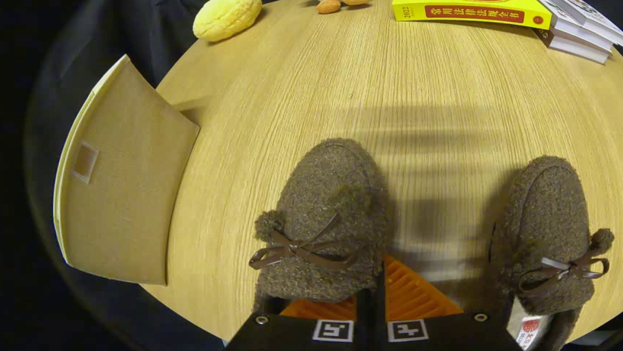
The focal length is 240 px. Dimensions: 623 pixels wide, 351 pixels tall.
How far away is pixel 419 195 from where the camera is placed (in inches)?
7.38

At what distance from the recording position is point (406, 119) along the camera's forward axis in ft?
0.712

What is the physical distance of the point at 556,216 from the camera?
0.087 metres

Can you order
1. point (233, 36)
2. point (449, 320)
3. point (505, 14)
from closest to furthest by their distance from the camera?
point (449, 320), point (505, 14), point (233, 36)

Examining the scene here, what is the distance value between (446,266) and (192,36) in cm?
112.5

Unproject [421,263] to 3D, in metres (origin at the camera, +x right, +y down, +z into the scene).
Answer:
(0.084, 0.084, 0.165)

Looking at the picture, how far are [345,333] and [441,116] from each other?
8.87 inches

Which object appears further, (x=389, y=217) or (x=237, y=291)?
(x=237, y=291)

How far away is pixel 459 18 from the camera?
0.229m

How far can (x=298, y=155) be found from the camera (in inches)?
9.67

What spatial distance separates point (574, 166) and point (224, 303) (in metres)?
0.410

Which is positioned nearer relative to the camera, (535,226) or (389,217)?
(535,226)

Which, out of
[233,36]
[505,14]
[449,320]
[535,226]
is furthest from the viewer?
[233,36]

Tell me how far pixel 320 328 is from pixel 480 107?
254mm

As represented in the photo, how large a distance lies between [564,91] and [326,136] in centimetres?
31.4

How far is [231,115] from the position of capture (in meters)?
0.309

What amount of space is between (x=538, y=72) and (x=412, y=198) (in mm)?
265

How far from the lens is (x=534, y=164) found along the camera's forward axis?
0.116 meters

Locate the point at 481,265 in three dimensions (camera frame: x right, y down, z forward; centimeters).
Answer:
(13.1, 8.9, 14.4)

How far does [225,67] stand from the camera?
0.376 metres

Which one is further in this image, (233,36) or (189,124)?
(233,36)

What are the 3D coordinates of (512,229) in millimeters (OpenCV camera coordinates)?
(123, 43, 107)

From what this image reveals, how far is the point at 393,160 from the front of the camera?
0.679ft
